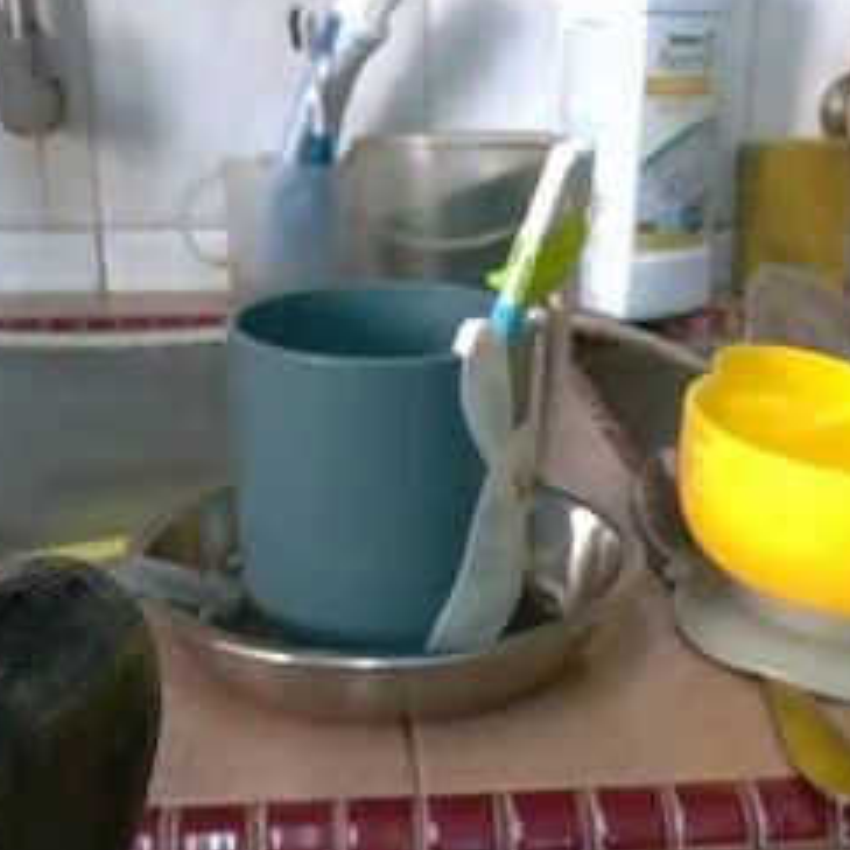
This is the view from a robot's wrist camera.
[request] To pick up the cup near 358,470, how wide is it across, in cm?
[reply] 6.3 cm.
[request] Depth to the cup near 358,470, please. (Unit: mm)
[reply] 341 mm.
